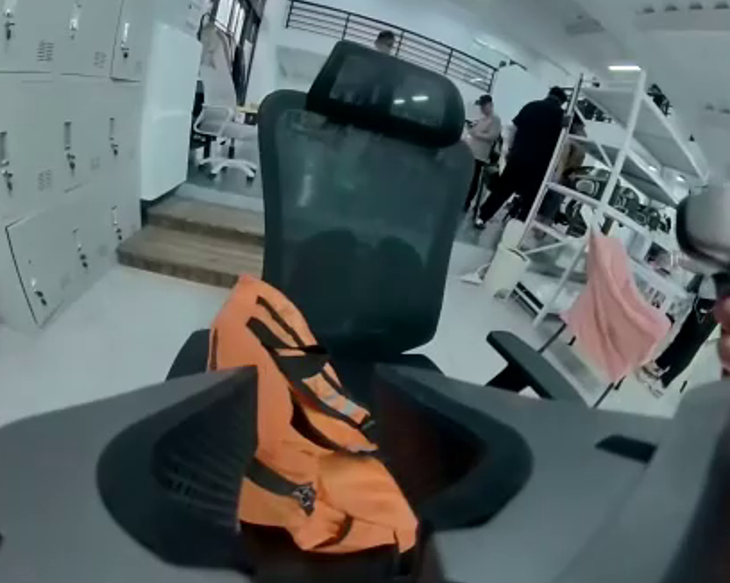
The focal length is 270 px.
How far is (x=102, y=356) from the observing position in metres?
0.747

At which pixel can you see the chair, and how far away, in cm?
(369, 219), 55.9 cm

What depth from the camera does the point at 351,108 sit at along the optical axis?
1.492ft

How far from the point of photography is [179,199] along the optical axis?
1492 millimetres

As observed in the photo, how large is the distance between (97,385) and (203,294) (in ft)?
2.115

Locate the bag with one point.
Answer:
(297,453)

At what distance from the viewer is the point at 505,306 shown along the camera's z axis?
217.0 cm

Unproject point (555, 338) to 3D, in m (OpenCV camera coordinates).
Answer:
(1.239, 0.345, 1.652)

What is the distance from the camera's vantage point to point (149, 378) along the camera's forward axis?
0.798 m

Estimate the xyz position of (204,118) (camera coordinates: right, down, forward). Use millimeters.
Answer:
(-1197, -1286, 1538)

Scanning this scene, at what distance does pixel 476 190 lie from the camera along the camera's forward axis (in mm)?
3330

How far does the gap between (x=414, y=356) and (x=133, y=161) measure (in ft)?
5.114

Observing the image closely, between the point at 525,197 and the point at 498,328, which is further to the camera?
the point at 525,197

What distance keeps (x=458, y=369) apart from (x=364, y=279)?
1.065 metres

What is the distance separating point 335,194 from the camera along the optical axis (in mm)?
516

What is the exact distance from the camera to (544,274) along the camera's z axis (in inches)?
98.78

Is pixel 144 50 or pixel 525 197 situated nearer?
pixel 144 50

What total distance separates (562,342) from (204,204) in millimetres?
2889

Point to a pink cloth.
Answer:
(614, 317)

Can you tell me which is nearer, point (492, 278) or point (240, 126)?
point (240, 126)
